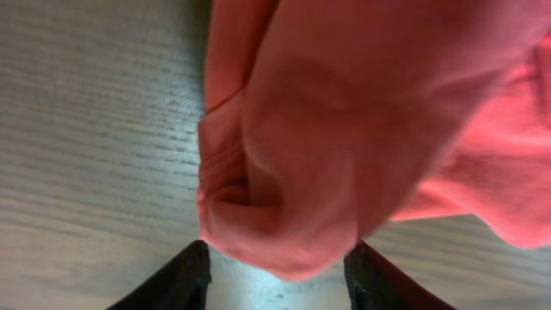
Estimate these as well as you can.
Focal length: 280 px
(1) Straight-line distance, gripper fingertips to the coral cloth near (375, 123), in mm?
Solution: 54
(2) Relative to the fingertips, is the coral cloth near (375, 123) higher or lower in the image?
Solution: higher
